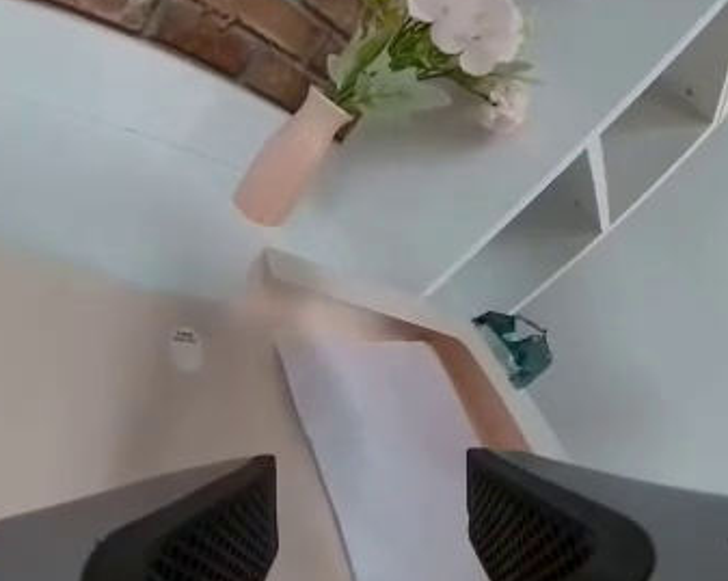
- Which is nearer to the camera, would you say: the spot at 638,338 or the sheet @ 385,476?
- The sheet @ 385,476.
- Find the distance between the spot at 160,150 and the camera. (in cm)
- 27.4 cm.
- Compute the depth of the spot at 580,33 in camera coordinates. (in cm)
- 20.2 cm.
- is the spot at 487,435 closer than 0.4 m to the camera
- Yes.
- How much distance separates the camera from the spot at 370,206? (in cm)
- 33.6 cm.
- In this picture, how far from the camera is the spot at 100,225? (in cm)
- 17.9 cm.
